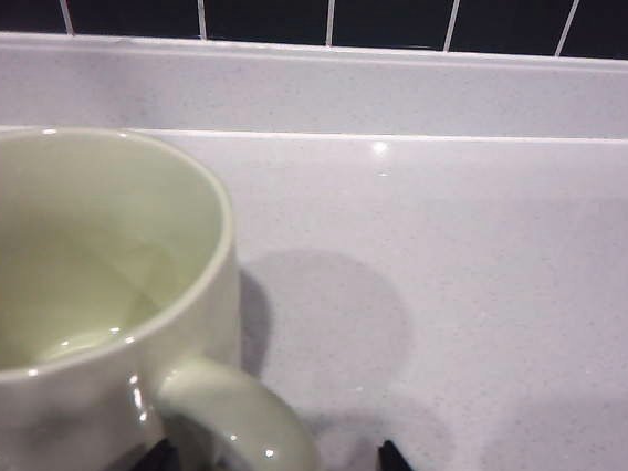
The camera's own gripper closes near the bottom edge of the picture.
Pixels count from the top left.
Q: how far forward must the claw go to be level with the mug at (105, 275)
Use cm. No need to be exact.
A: 8
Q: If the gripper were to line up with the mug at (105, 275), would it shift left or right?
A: left
